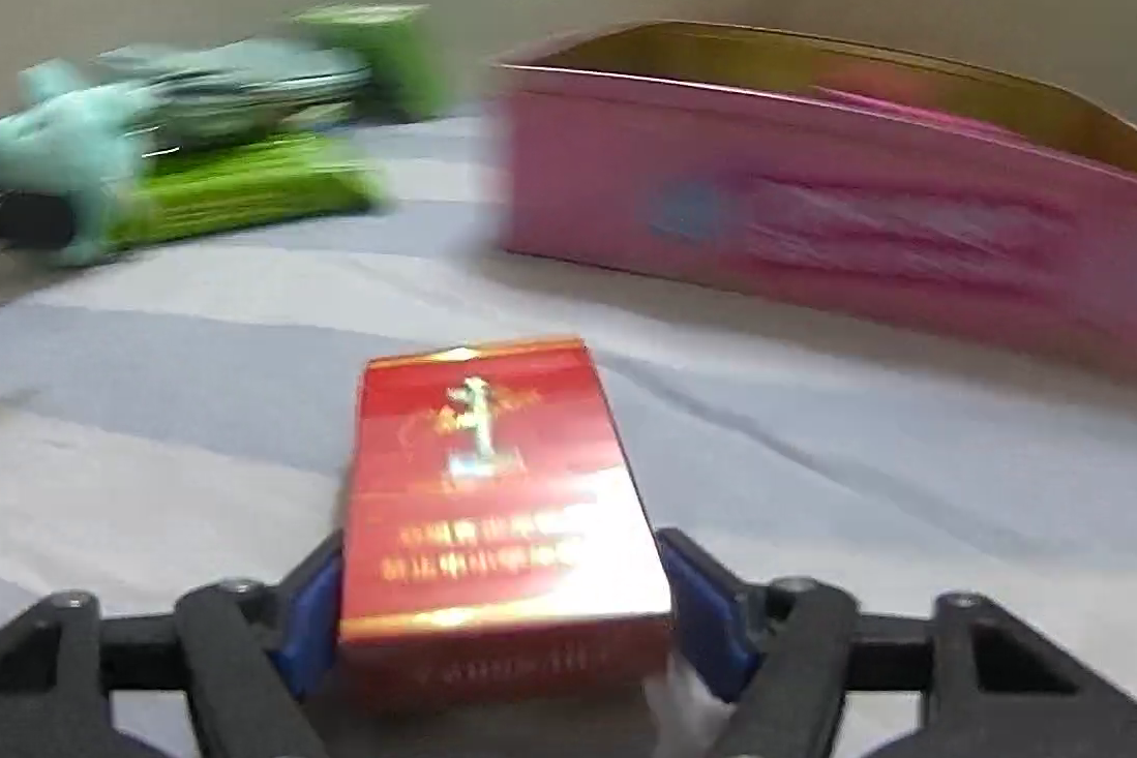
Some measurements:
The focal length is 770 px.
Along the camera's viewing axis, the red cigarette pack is 120 mm out.
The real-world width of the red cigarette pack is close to 48 mm.
